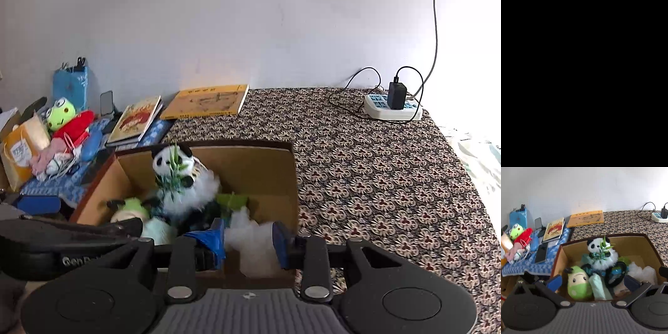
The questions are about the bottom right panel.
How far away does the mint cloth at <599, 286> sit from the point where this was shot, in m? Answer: approximately 0.235 m
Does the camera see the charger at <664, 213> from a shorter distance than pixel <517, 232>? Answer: yes
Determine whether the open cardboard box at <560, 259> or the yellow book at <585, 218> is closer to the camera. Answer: the open cardboard box
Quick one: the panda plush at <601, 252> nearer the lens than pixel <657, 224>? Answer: yes
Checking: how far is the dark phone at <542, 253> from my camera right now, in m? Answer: approximately 0.515 m
